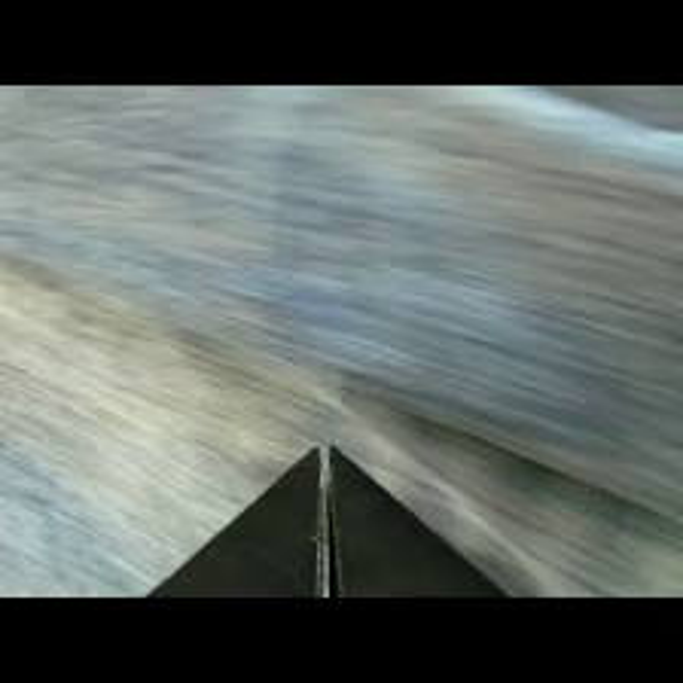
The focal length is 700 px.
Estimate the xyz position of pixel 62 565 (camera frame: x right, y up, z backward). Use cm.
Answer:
(-7.8, -6.2, -23.2)

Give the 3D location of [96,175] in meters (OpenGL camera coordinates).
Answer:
(-0.047, 0.047, -0.163)

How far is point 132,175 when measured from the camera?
0.527 feet

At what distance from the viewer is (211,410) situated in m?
0.185

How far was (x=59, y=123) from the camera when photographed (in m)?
0.158

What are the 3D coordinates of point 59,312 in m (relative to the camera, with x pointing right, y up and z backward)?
(-0.063, 0.018, -0.186)

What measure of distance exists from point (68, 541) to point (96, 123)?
5.25 inches

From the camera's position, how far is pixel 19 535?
23.1cm

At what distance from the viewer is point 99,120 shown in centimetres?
15.5

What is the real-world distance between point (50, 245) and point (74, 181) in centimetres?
2.0

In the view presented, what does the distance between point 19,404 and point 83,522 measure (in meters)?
0.043

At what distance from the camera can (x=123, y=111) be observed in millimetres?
154

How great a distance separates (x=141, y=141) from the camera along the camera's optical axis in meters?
0.156

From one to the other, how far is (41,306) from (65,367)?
18 millimetres

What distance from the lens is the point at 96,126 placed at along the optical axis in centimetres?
15.6

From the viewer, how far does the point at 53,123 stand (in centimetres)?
15.8
